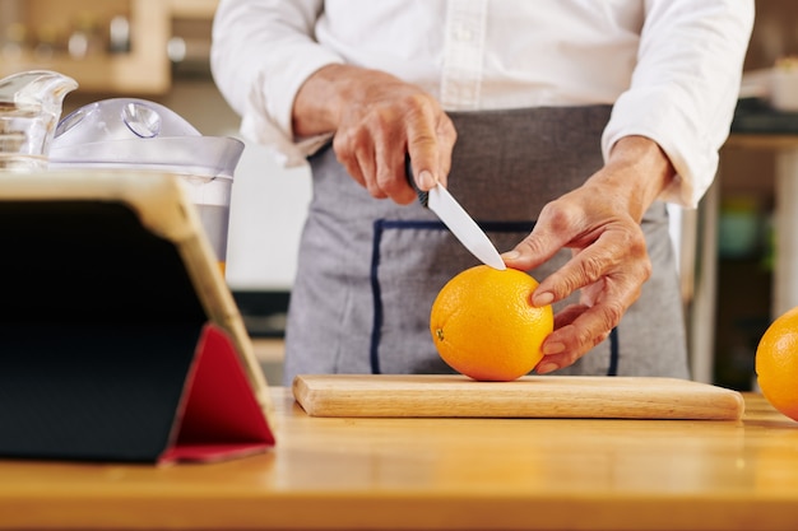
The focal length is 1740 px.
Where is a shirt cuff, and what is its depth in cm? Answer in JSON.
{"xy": [669, 138], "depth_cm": 136.0}
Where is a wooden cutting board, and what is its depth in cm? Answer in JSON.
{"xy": [515, 397], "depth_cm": 113.1}
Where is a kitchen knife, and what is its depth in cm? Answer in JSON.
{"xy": [457, 222], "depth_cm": 127.9}
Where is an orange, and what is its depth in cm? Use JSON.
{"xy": [490, 324], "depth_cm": 118.5}
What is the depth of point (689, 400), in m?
1.146
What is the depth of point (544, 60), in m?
1.519
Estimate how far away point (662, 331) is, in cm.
152.0
